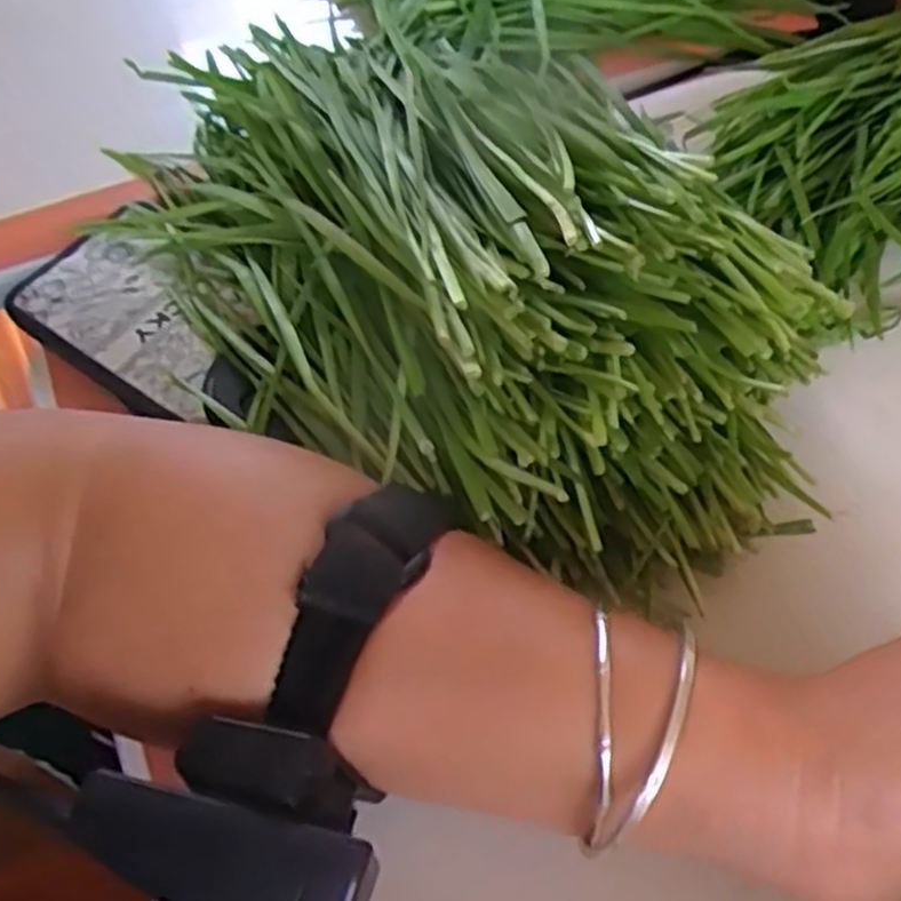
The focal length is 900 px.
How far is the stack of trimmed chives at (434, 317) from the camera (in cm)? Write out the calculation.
Edges: (119, 160), (819, 507)
True size ~ 31.7 cm
Apparent size = sqrt((819 - 119)**2 + (507 - 160)**2) = 781 px
Depth = focal length * true size / apparent size = 900 * 31.7 / 781 = 36.5 cm
